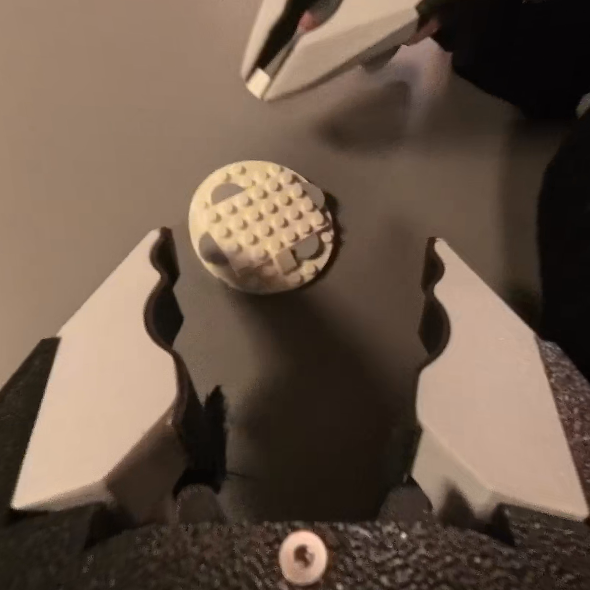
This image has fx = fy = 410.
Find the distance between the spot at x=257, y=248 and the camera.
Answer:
0.171 metres
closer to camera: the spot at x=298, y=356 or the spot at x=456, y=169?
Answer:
the spot at x=298, y=356
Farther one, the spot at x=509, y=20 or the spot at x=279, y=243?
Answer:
the spot at x=509, y=20
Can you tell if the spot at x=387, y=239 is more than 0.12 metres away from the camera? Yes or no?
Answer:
yes
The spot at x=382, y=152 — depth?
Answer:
0.211 metres
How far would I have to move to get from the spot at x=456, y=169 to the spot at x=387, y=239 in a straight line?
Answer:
0.066 metres
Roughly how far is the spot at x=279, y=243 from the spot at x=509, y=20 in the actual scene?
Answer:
0.183 metres
